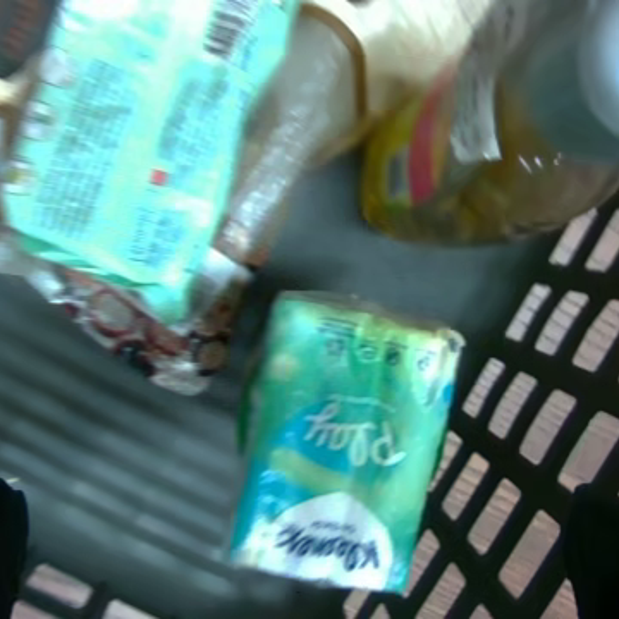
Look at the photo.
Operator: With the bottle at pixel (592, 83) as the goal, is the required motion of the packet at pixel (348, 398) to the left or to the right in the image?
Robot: right
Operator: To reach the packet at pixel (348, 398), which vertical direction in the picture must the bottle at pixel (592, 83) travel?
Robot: down
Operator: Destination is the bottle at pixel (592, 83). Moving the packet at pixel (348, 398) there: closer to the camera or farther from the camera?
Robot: closer
